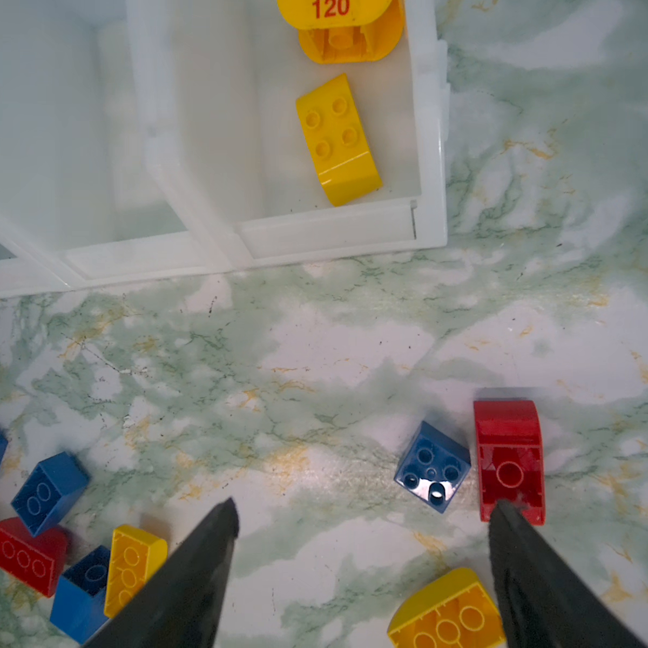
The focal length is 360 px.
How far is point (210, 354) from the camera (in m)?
0.254
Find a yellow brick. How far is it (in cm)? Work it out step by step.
Position in the image: (329, 117)
Endpoints: (309, 150), (363, 132)
Span in the image = sqrt((363 - 309)^2 + (150 - 132)^2) = 57 px
True span: about 3.0 cm
Depth = focal length * true span / span in the image = 360 * 3.0 / 57 = 18.9 cm
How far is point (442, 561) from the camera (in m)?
0.223
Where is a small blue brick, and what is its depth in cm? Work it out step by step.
Position in the image: (437, 460)
Endpoints: (415, 495), (450, 439)
Span in the image = sqrt((450 - 415)^2 + (495 - 439)^2) = 66 px
True span: about 3.5 cm
Depth = focal length * true span / span in the image = 360 * 3.5 / 66 = 19.1 cm
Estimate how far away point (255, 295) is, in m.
0.242
